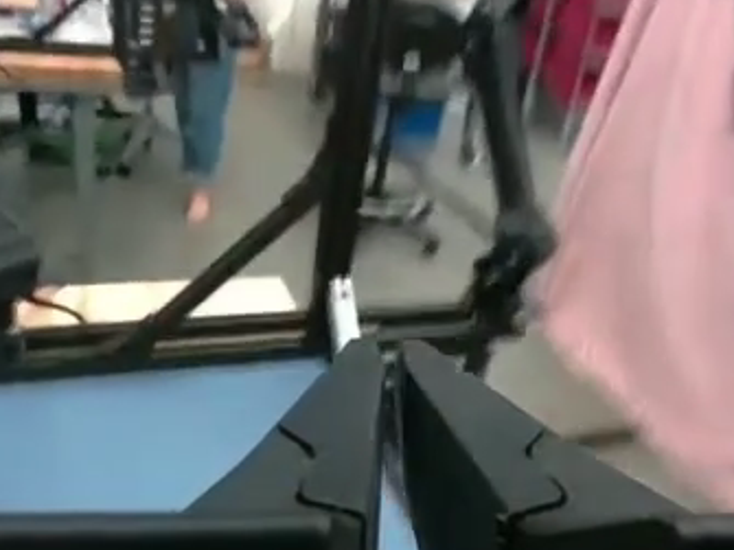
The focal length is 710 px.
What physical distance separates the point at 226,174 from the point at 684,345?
217.4cm

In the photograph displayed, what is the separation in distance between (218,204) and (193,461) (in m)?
2.505

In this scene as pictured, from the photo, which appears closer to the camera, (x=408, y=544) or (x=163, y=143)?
(x=408, y=544)

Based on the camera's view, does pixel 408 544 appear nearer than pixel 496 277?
Yes

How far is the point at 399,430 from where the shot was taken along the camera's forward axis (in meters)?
0.096

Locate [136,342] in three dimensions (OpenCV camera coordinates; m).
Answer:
(-0.251, 0.073, 0.760)

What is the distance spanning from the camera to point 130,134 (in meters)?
3.327

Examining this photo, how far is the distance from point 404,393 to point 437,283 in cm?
273.4

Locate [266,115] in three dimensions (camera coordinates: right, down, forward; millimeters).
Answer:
(-643, -1011, 4411)

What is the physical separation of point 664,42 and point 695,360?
2.994 feet

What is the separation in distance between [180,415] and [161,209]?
237.8 cm

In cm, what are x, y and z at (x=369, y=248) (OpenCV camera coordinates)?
(0.2, -11.3, 297.6)

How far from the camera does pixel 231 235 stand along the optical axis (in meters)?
2.832

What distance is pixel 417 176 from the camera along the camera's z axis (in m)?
3.779

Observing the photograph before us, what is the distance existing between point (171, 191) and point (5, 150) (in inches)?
28.02

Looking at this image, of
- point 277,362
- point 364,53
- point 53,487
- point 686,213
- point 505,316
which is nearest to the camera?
point 53,487

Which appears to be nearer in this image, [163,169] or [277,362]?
[277,362]

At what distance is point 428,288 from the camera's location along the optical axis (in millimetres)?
2763

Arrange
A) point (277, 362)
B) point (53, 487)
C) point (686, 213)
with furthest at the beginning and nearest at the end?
point (686, 213)
point (277, 362)
point (53, 487)

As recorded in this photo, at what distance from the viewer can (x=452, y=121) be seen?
14.642 ft

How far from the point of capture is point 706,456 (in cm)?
223.0

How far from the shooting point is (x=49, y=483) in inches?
23.99

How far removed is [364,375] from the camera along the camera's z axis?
9.1 cm
